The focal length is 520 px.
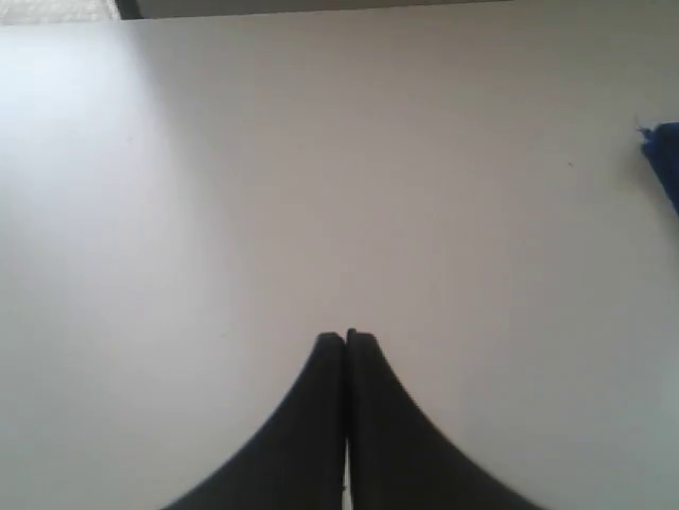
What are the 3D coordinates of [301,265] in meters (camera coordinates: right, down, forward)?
(-0.021, 0.020, 0.313)

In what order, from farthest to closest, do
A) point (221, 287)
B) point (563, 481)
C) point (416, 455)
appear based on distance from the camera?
point (221, 287) → point (563, 481) → point (416, 455)

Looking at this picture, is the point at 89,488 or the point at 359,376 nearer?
the point at 359,376

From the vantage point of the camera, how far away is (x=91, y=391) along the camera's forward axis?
25.5cm

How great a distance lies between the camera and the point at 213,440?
23.2 cm

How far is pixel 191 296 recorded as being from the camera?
0.30m

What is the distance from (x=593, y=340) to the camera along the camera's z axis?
0.26 meters

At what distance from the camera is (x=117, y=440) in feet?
0.77

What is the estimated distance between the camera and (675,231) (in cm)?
31.1

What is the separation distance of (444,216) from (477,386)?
12.6cm

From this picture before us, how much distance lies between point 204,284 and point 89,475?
114 mm

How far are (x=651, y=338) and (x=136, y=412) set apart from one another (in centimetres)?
24.8

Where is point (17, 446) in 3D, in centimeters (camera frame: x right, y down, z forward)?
(-14.3, 9.6, 23.5)

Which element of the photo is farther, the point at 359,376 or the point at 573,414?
the point at 573,414

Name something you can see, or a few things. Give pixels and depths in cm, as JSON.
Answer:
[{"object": "towel", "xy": [667, 159], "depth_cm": 34.4}]

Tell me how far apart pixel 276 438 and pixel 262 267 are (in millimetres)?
242

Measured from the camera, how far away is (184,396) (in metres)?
0.25

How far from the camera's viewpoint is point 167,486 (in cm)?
21.7
